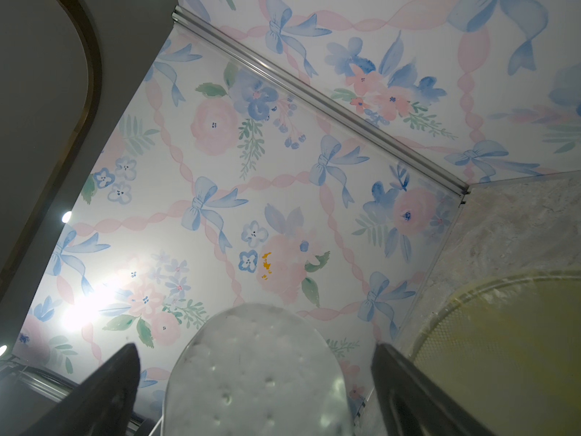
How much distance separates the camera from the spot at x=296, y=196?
About 71.8 cm.
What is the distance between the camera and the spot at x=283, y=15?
52.3 cm.
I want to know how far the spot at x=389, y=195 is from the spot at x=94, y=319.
Around 90.3 cm, point to point.
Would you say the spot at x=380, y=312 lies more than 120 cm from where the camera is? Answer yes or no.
No.
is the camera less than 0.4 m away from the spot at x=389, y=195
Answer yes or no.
No.
